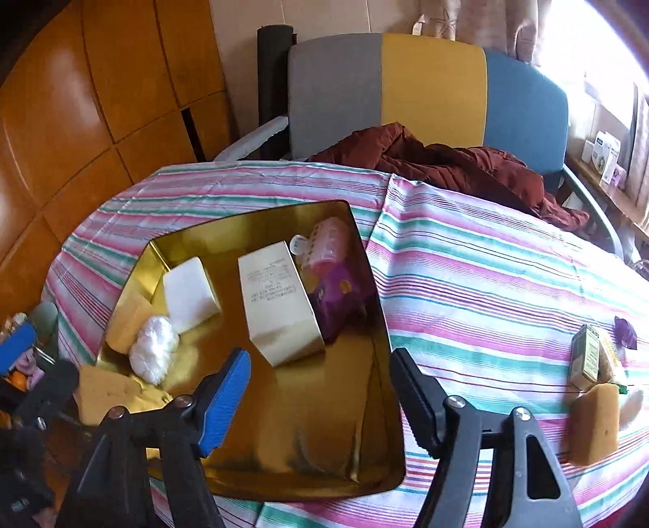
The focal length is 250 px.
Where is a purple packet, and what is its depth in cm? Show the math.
Location: (343, 290)
Edge pixels: (318, 284), (351, 312)
Size in the image = sqrt((351 - 318)^2 + (312 - 284)^2) = 43 px
True size: about 3.9 cm
Distance from the camera = focal length * true size / size in the image = 250 * 3.9 / 43 = 22.7 cm
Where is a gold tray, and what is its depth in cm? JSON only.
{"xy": [316, 429], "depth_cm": 17.6}
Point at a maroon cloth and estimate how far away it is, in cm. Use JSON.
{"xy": [485, 173], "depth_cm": 39.5}
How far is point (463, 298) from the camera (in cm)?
23.8
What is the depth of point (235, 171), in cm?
49.9
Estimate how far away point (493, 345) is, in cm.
19.9
